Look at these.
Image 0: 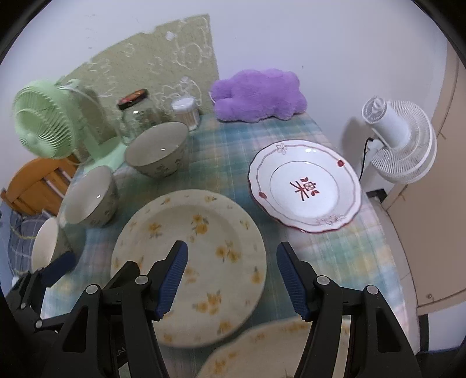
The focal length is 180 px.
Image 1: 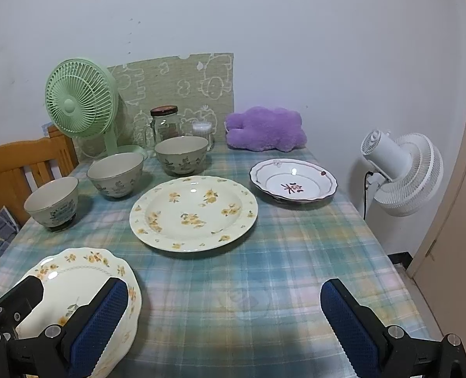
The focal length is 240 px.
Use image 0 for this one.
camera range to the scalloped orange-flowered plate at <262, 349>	13.9 centimeters.
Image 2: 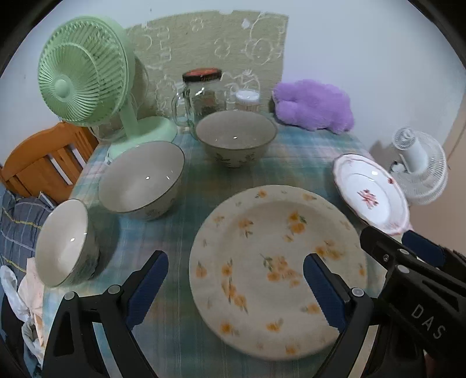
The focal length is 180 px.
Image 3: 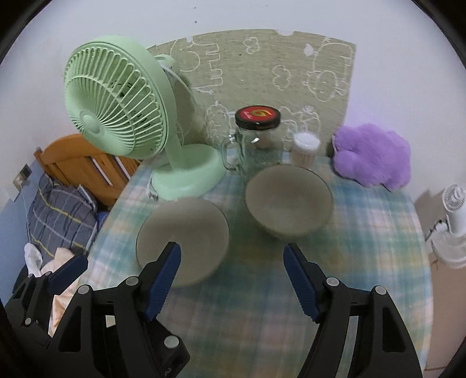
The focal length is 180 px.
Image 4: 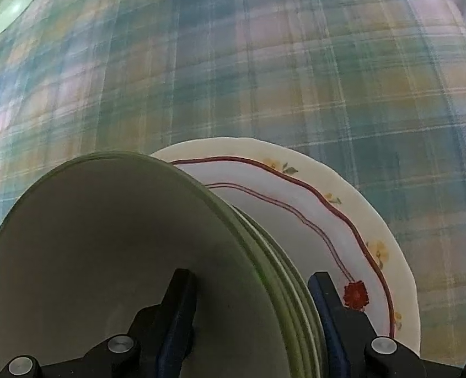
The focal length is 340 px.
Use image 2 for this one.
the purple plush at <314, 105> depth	33.9 centimeters.
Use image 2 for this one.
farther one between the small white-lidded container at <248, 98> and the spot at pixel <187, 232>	The small white-lidded container at <248, 98>.
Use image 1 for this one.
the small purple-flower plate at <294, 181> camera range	50.5 centimeters.
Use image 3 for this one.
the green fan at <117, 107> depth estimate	14.7 centimeters.
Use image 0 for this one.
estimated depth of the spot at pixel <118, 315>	6.2 centimeters.
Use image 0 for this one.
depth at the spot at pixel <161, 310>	6.5 centimeters.
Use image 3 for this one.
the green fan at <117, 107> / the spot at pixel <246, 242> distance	25.7 centimeters.
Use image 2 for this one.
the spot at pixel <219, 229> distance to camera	19.9 centimeters.
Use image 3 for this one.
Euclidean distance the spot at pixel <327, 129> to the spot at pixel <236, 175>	23.5 centimeters.
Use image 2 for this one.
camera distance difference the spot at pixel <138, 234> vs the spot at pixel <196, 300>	7.5 centimeters.
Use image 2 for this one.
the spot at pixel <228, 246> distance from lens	19.9 centimeters.
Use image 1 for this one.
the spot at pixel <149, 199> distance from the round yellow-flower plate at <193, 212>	8.3 centimeters.
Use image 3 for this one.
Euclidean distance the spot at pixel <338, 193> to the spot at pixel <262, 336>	29.1 centimeters.
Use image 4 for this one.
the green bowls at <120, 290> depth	13.1 centimeters.
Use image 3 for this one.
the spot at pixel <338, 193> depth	31.3 centimeters.
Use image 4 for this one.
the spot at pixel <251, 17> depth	24.6 centimeters.
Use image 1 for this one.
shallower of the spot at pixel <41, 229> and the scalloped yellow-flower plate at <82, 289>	The scalloped yellow-flower plate at <82, 289>.
